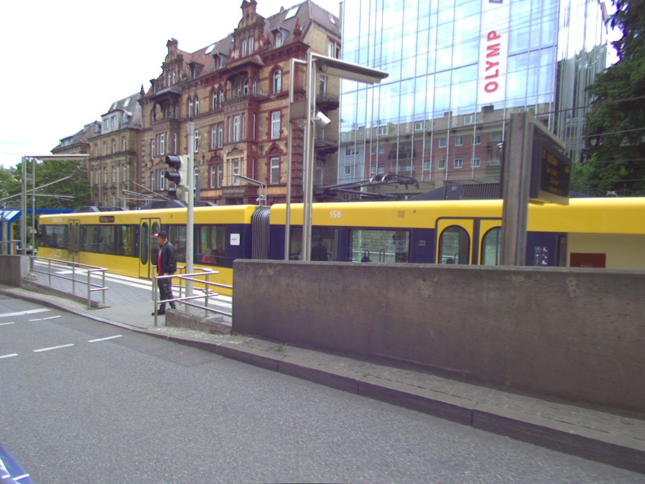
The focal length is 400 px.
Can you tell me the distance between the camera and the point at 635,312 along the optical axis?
3.06 m

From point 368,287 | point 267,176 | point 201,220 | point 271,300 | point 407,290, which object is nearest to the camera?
point 407,290

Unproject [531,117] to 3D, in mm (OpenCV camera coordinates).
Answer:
(1842, -1070, 3624)

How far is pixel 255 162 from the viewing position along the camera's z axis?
113 feet

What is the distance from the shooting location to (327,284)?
4.82 metres

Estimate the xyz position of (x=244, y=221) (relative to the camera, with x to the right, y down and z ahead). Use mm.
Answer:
(-2148, -543, 10945)

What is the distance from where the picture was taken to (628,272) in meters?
3.05

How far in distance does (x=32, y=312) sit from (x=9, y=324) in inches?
63.7

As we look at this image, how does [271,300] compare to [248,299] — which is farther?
[248,299]

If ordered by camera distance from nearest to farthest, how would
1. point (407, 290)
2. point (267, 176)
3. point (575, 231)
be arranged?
point (407, 290) → point (575, 231) → point (267, 176)

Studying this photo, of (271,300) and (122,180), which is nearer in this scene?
(271,300)

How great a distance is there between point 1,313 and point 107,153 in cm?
5108

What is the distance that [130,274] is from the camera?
14706 millimetres

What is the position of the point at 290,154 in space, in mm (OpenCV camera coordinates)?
(-438, -1147, 5425)

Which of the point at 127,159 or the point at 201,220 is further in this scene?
the point at 127,159

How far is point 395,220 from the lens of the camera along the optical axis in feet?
25.8

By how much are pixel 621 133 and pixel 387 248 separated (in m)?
14.5

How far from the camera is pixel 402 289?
420cm

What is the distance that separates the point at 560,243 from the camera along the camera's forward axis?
6157 mm

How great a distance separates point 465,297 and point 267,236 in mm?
6930

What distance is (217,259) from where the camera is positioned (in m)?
11.2

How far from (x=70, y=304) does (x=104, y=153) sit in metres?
52.4

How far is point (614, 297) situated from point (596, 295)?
0.11 m
